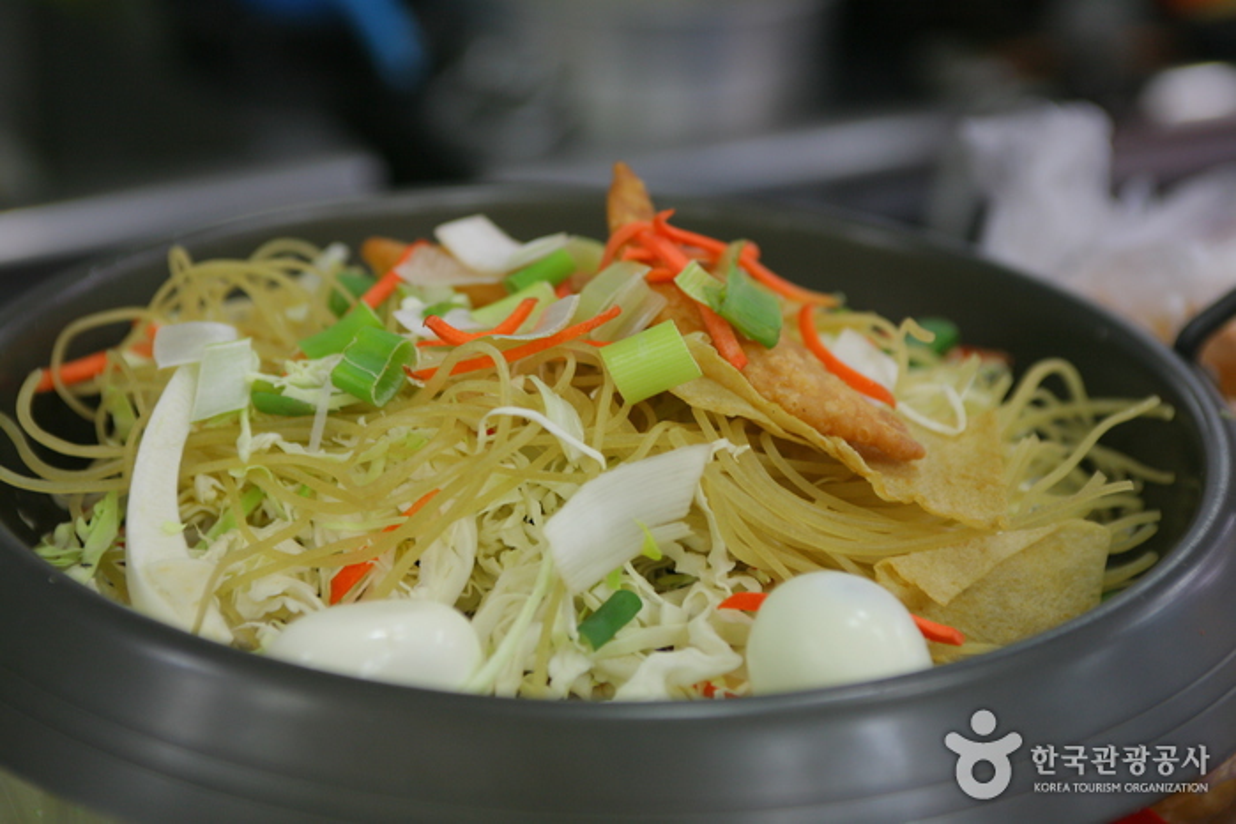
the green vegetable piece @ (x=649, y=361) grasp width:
0.7 inches
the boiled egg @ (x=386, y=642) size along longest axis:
1.9 inches
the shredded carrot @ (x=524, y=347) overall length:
2.5 inches
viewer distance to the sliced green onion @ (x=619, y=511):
18.1 inches
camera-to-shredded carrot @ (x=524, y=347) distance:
19.4 inches
